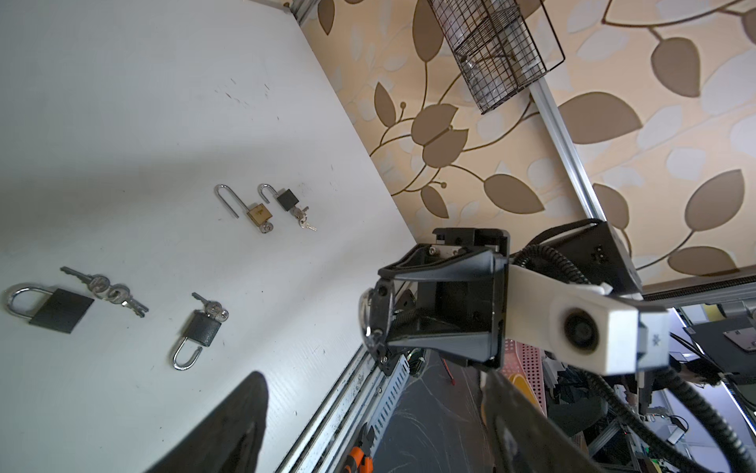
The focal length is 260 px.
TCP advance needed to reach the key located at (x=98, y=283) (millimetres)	165
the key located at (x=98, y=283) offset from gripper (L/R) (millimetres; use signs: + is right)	-286
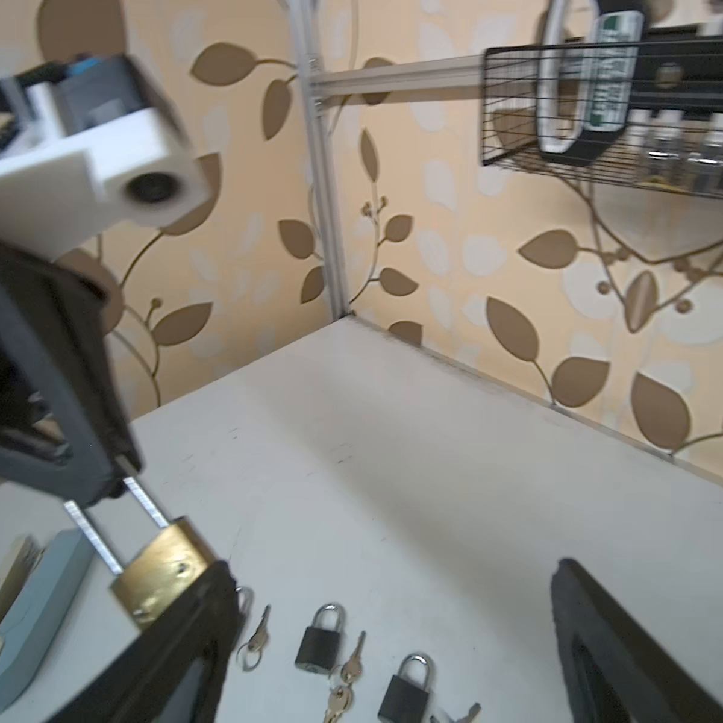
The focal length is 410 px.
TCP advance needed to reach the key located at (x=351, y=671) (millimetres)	129
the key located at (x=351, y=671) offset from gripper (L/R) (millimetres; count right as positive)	-35
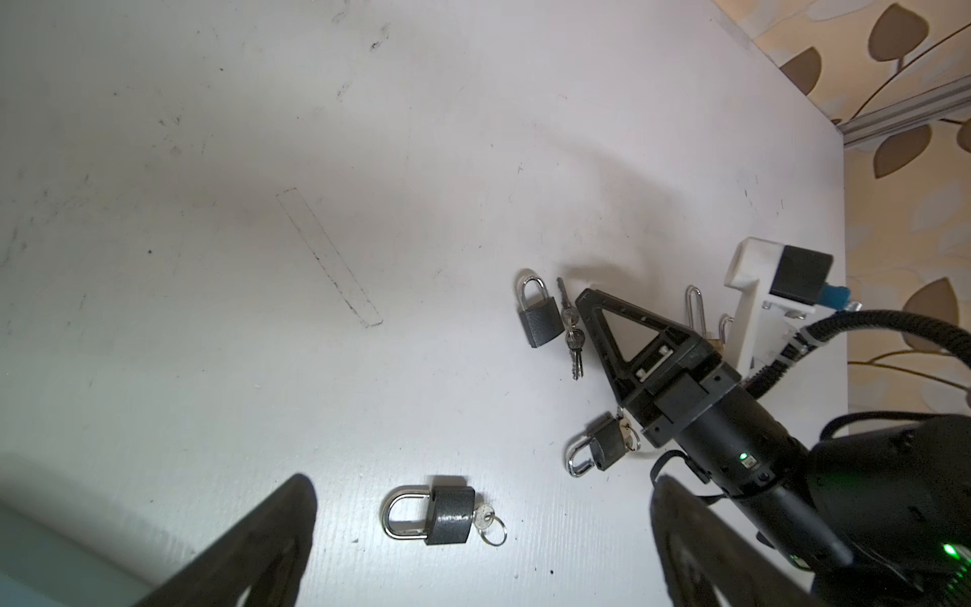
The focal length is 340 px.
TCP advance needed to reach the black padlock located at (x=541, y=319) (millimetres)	166
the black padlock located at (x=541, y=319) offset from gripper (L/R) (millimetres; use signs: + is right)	+46
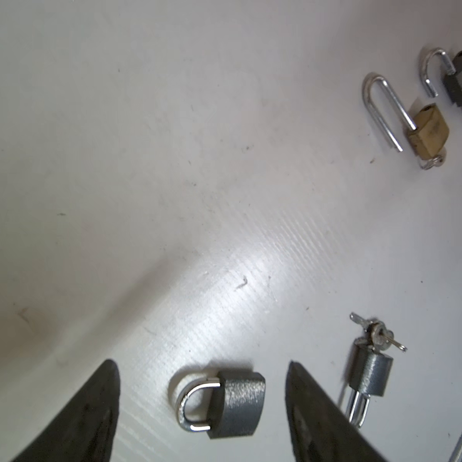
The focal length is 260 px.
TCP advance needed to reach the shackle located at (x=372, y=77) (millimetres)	140
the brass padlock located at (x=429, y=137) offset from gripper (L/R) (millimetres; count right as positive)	+171
